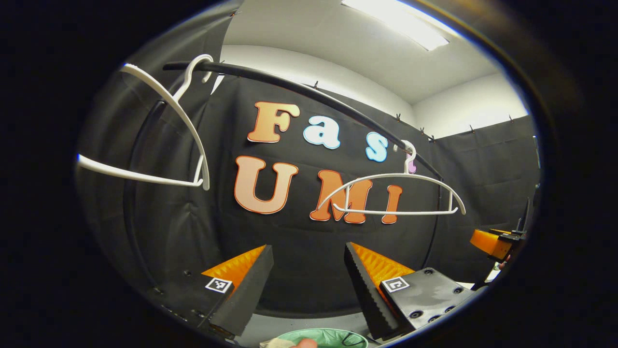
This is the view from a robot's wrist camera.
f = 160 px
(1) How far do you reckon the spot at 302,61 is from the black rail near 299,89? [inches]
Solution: 73.8 in.
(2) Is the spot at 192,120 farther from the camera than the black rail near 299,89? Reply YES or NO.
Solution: YES.
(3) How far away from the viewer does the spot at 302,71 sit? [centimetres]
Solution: 143.4 cm.
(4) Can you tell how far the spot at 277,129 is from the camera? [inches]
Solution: 34.2 in.
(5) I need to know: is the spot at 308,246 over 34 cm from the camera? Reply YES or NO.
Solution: YES.
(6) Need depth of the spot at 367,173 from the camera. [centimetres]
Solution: 92.3 cm.
